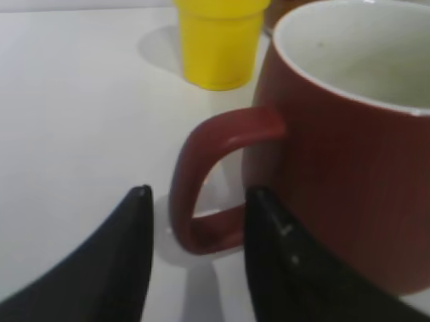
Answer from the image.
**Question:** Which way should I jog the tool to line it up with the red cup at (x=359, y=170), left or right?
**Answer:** right

